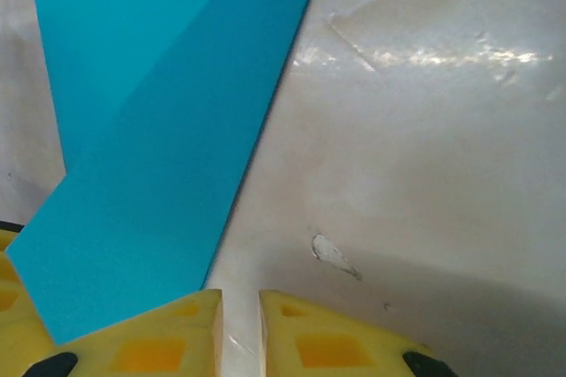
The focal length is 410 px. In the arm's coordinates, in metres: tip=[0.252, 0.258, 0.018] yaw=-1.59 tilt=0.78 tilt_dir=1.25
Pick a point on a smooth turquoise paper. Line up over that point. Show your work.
Smooth turquoise paper: at (169, 32)
Where the gripper would land: (263, 295)
Error right in the picture ~ -0.025 m
Error up in the picture ~ 0.062 m
Picture right, in the arm's axes = (cos(yaw), sin(yaw)) = (cos(-1.59), sin(-1.59)) = (-0.019, -1.000)
Picture up, in the arm's axes = (-sin(yaw), cos(yaw)) = (1.000, -0.019)
Move = error right * picture right + error up * picture up = -0.025 * (-0.019, -1.000) + 0.062 * (1.000, -0.019) = (0.062, 0.024) m
New position = tip + move = (0.252, 0.258) + (0.062, 0.024) = (0.314, 0.282) m
Length of the move = sqrt(0.062**2 + 0.024**2) = 0.066 m
Lined up before the move (within 0.02 m)? 0.066 >= 0.02, so no
